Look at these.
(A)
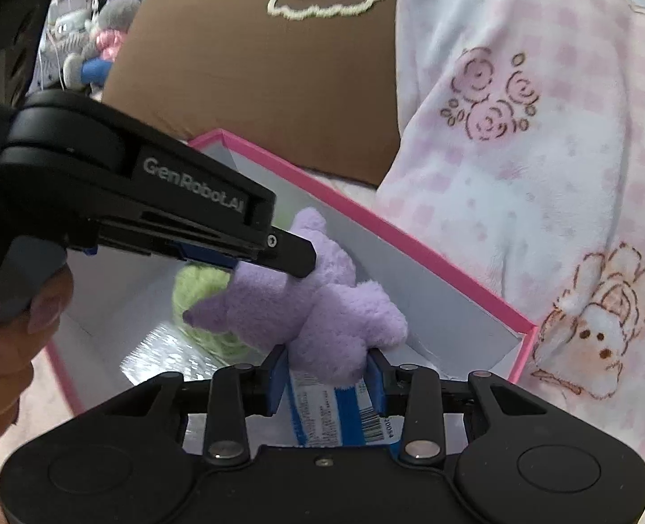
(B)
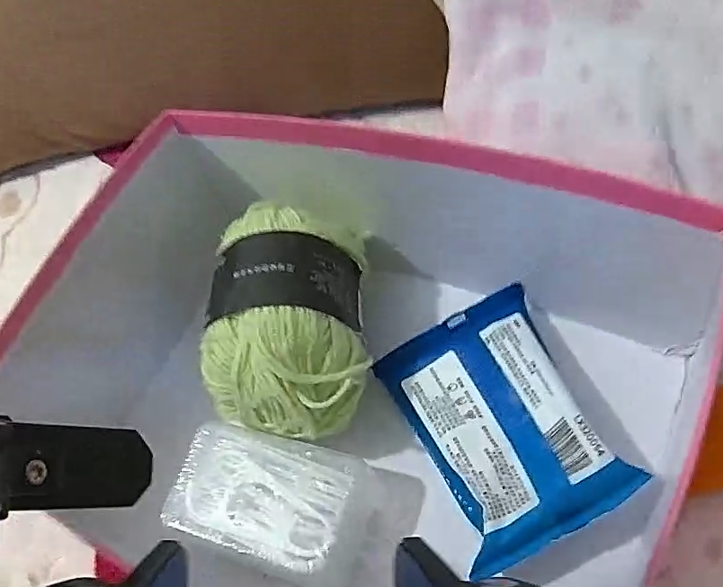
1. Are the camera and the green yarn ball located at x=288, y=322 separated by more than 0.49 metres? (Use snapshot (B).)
No
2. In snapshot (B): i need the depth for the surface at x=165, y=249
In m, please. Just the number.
0.366
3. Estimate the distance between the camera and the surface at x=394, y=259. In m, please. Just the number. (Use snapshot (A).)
0.210
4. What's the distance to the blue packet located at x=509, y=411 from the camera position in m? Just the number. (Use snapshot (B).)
0.287
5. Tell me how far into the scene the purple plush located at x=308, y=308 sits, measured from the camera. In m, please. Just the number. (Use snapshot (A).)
0.142
